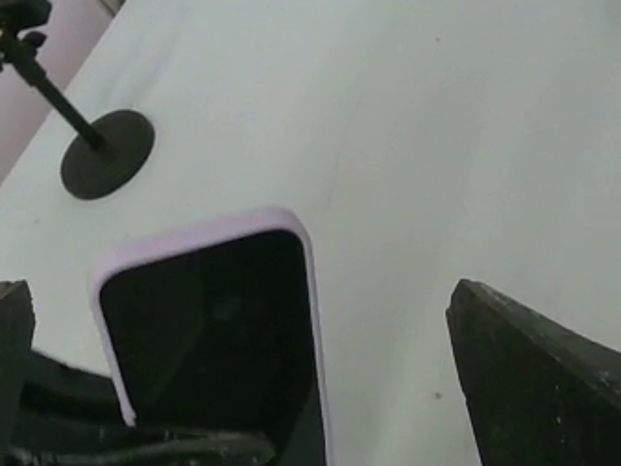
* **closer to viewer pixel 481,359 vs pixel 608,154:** Pixel 481,359.
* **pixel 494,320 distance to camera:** 12.8 centimetres.
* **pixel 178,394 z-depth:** 25.7 centimetres.
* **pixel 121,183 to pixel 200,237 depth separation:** 47.6 centimetres.
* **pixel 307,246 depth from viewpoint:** 24.0 centimetres.
